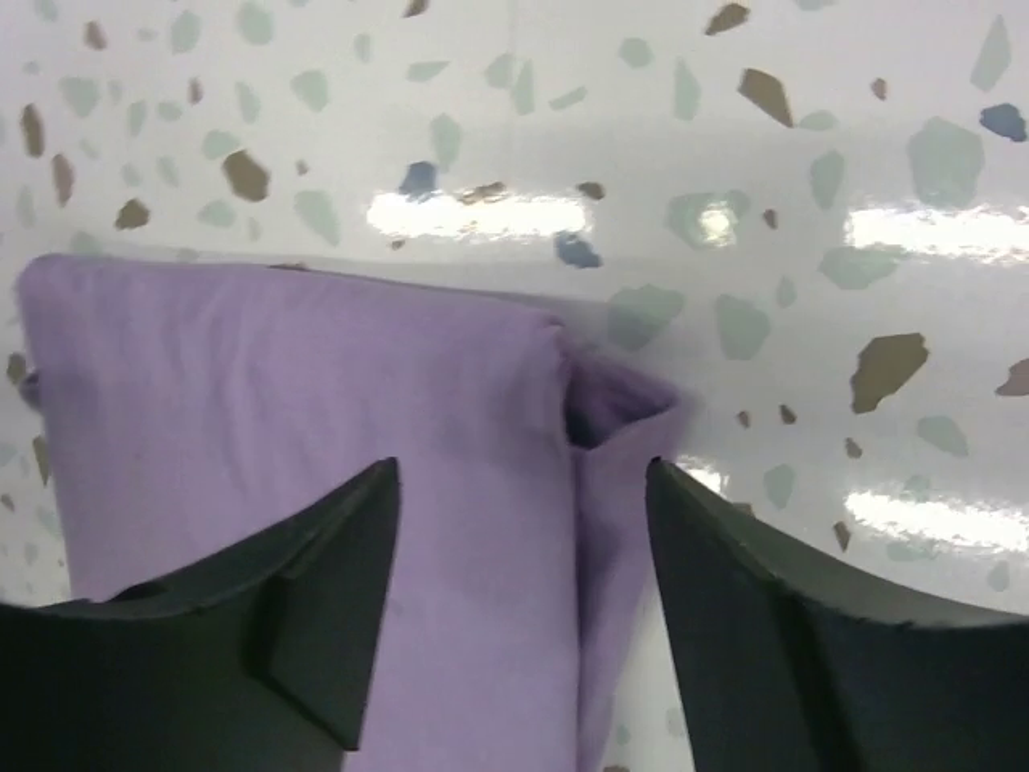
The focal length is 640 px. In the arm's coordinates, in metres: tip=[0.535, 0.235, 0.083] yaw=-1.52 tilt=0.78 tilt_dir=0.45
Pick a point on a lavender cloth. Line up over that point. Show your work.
Lavender cloth: pixel (195, 344)
Spot straight below the gripper: (557, 445)
Offset right in the image ≈ -0.143 m
Offset up in the image ≈ 0.022 m
Image right, in the arm's axes = (cos(yaw), sin(yaw)) = (cos(-1.52), sin(-1.52)) = (0.051, -0.999)
Image up, in the arm's axes = (-sin(yaw), cos(yaw)) = (0.999, 0.051)
Move = offset right × image right + offset up × image up = -0.143 × (0.051, -0.999) + 0.022 × (0.999, 0.051) = (0.015, 0.144) m
Goal = tip + move = (0.535, 0.235) + (0.015, 0.144) = (0.550, 0.379) m
Length of the move = √(0.015² + 0.144²) = 0.145 m
Lined up before moving (within 0.02 m)? 0.145 ≥ 0.02, so no
